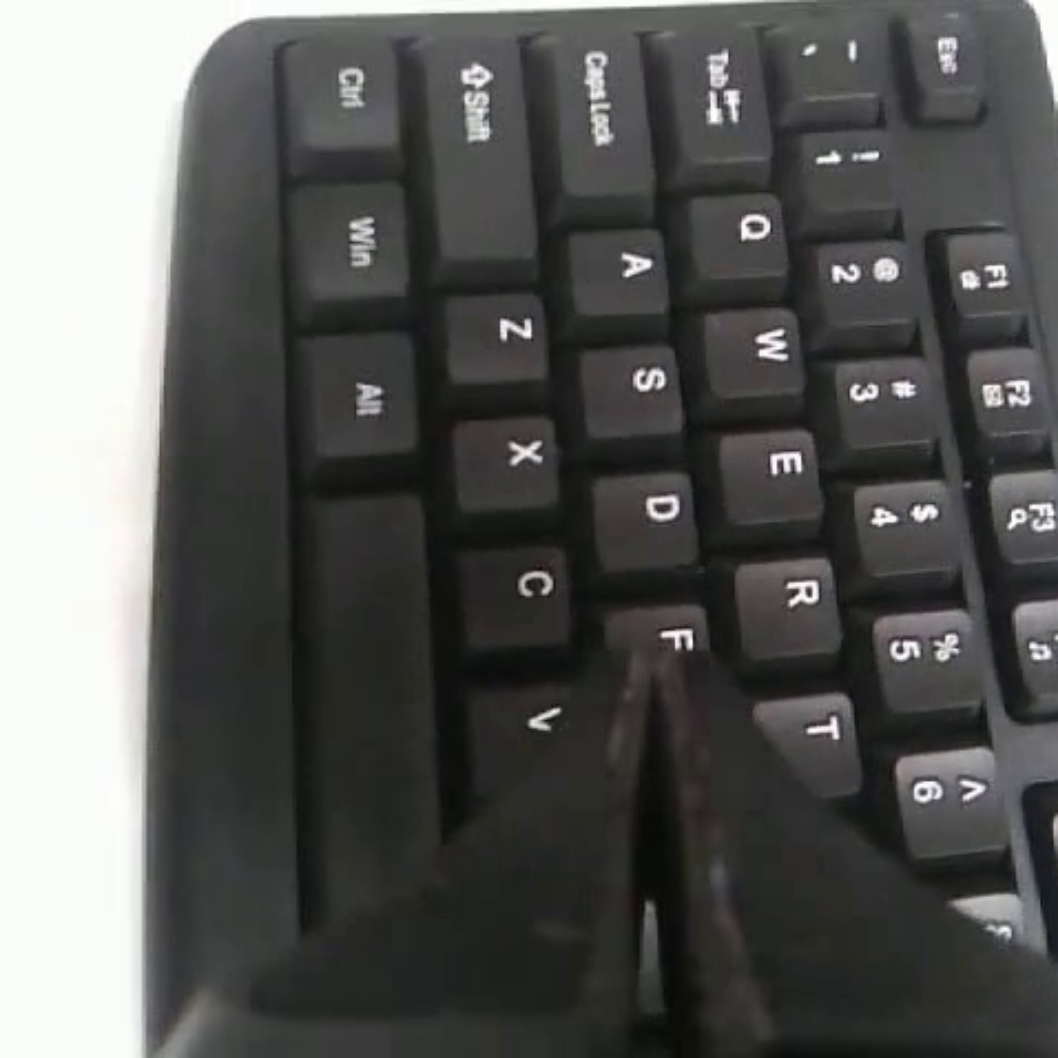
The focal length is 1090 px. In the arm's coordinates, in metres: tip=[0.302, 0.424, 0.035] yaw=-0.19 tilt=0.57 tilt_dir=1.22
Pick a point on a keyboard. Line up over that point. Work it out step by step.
Keyboard: pixel (598, 328)
Going straight down, the gripper lands at: (622, 773)
Error right in the image ≈ -0.004 m
Error up in the image ≈ 0.064 m
Image right, in the arm's axes = (cos(yaw), sin(yaw)) = (cos(-0.19), sin(-0.19)) = (0.982, -0.189)
Image up, in the arm's axes = (-sin(yaw), cos(yaw)) = (0.189, 0.982)
Move = error right × image right + error up × image up = -0.004 × (0.982, -0.189) + 0.064 × (0.189, 0.982) = (0.008, 0.064) m
Goal = tip + move = (0.302, 0.424) + (0.008, 0.064) = (0.310, 0.488) m
Length of the move = √(0.008² + 0.064²) = 0.064 m
Lined up before the move (within 0.02 m)? 0.064 ≥ 0.02, so no
